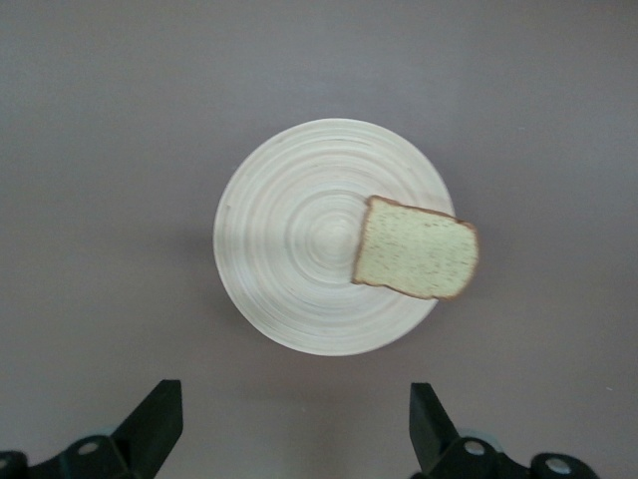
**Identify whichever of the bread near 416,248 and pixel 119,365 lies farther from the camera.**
pixel 119,365

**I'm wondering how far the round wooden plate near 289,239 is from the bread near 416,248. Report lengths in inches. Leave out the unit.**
6.3

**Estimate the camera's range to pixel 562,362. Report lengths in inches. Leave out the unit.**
22.2

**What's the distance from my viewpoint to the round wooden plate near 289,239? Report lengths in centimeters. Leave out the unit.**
50.5

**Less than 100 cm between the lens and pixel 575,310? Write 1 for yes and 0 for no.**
1

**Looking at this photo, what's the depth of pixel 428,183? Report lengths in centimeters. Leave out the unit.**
47.1

